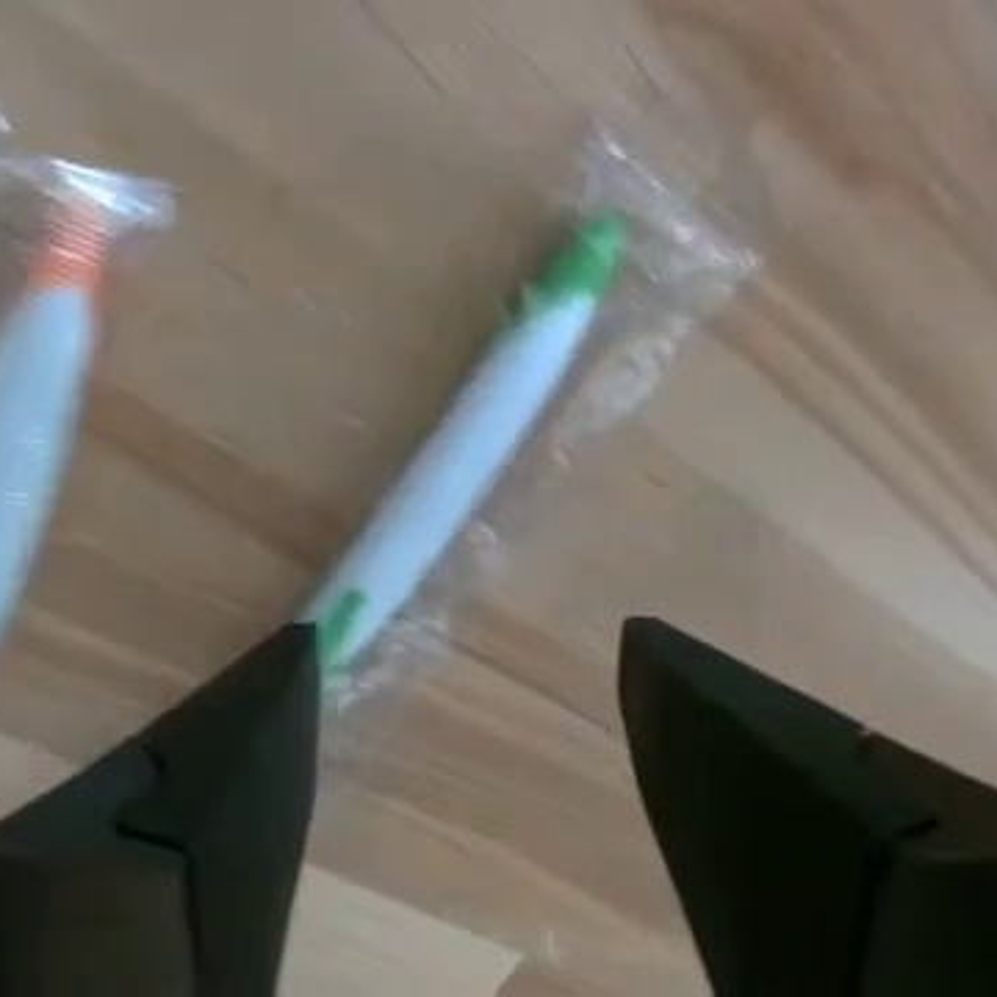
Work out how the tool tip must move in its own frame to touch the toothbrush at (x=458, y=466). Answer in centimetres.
Left: 0.1 centimeters / up: 1.6 centimeters / forward: 2.5 centimeters.
